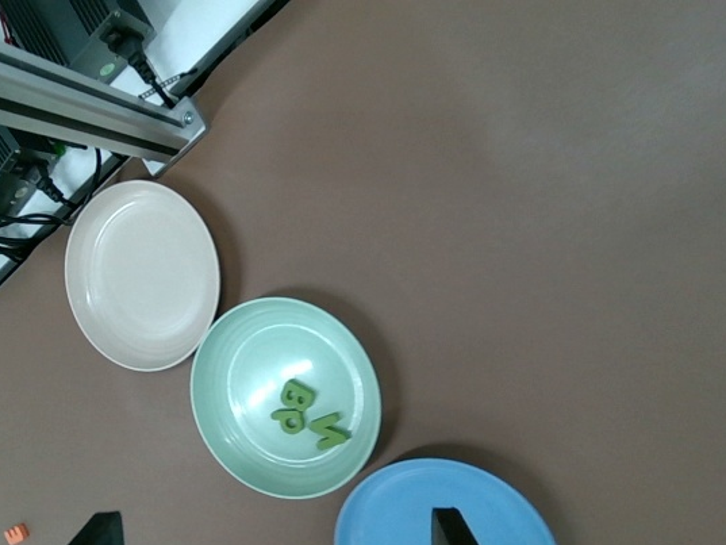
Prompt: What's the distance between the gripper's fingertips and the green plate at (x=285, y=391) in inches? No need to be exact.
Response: Around 14 inches to the green plate.

